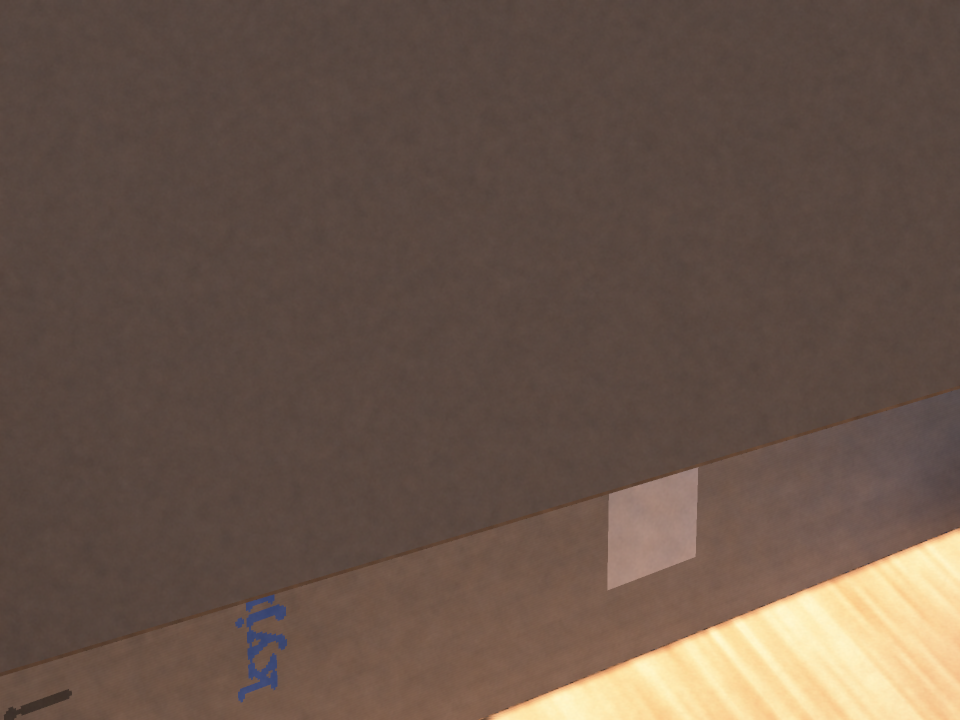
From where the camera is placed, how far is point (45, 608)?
0.27 m

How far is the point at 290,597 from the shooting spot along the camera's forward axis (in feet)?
1.37

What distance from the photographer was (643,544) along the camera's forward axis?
1.503ft

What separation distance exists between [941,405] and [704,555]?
2.08 inches

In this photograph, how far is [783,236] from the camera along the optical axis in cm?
30.1

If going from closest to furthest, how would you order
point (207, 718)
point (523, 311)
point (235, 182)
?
1. point (235, 182)
2. point (523, 311)
3. point (207, 718)

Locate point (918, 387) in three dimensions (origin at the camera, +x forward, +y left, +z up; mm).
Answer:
(319, -47, -3)

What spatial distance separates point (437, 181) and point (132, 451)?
0.04 m

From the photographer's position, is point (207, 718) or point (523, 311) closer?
point (523, 311)

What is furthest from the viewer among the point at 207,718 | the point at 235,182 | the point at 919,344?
the point at 207,718

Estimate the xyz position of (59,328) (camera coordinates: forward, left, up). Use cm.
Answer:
(25.8, 3.6, 0.3)

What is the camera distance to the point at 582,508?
0.45 metres

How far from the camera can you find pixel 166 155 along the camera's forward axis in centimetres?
25.8

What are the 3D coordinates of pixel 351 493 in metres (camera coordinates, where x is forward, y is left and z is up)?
(0.281, 0.012, -0.013)

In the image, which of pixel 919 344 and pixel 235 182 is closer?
pixel 235 182

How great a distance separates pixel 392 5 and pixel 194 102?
21mm

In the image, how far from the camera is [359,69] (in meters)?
0.27

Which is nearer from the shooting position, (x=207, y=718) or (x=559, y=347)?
(x=559, y=347)

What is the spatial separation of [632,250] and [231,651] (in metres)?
0.14

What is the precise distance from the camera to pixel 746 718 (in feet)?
1.48

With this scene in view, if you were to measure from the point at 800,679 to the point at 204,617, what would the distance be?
4.02 inches

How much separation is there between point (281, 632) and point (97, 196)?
0.17 meters

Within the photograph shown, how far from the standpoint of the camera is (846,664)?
0.46 meters
